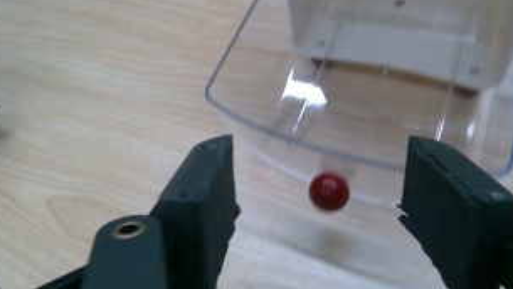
**Question:** What's the minimum gripper opening that fits around the small red ball knob @ (330, 192)?
**Answer:** 16 mm

**Question:** what depth is the small red ball knob @ (330, 192) at
**Answer:** 144 mm

